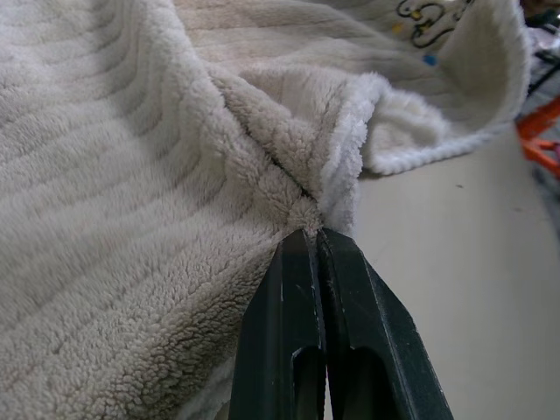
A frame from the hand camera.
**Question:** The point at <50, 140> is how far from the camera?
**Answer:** 4.3in.

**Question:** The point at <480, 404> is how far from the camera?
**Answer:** 4.7in.

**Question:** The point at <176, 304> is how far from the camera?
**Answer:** 3.3in.

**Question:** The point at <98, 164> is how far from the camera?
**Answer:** 4.3in.

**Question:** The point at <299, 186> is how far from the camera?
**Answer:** 4.2in.

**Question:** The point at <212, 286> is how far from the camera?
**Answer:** 3.4in.

